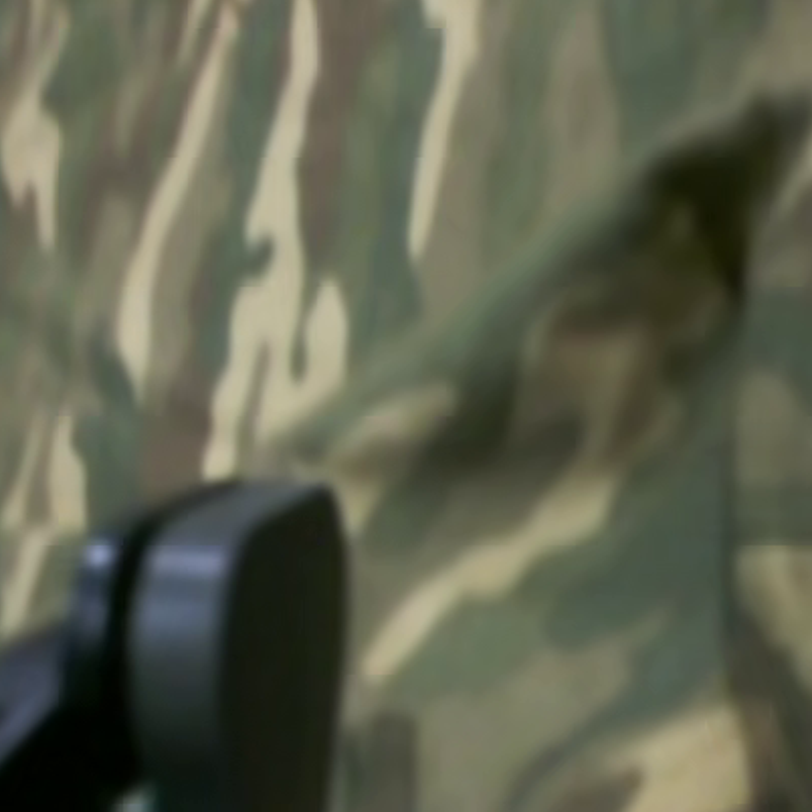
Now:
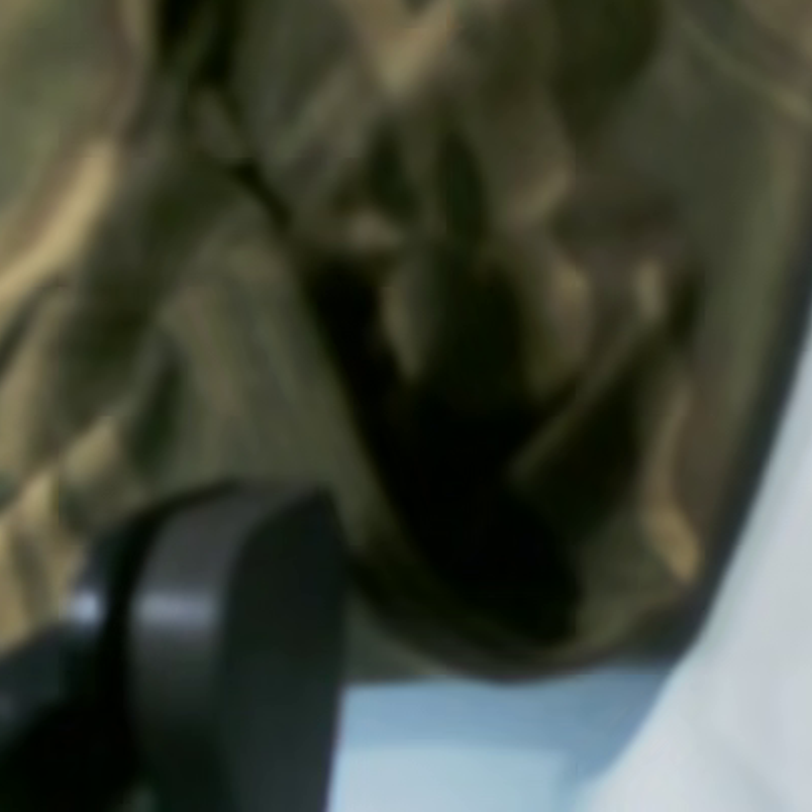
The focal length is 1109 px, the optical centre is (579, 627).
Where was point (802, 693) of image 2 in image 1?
out of view
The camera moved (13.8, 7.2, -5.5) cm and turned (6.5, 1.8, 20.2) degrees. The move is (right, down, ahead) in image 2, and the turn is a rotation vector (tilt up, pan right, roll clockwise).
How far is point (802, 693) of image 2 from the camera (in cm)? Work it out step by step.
In image 1: out of view, so can't triangulate
Depth ≈ 13.2 cm
